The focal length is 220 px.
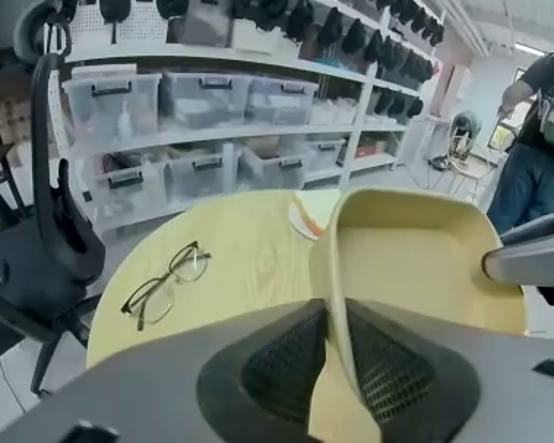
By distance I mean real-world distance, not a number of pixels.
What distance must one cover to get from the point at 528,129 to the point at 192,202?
2.20 meters

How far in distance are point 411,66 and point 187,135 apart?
1.98 meters

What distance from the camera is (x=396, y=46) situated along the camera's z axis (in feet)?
4.25

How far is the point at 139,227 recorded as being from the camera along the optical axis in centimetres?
133.2

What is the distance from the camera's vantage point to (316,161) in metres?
1.71

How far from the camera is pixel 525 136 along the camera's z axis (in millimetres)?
792

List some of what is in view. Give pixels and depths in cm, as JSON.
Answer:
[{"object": "person", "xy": [534, 186], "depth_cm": 81.6}, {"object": "container", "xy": [421, 259], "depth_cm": 13.8}]

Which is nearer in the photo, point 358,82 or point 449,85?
point 358,82

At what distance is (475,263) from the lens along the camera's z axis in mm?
129

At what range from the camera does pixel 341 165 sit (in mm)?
1938

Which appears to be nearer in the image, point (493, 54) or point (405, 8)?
point (405, 8)

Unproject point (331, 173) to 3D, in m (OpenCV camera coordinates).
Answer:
(0.467, -0.421, 1.867)

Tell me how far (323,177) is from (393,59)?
47.27 inches

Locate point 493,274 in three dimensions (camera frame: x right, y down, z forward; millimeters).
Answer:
(159, 47, 118)

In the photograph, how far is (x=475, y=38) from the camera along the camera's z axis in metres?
2.11

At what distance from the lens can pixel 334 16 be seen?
0.96m

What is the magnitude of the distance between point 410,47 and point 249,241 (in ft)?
7.22

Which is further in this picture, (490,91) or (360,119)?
(490,91)
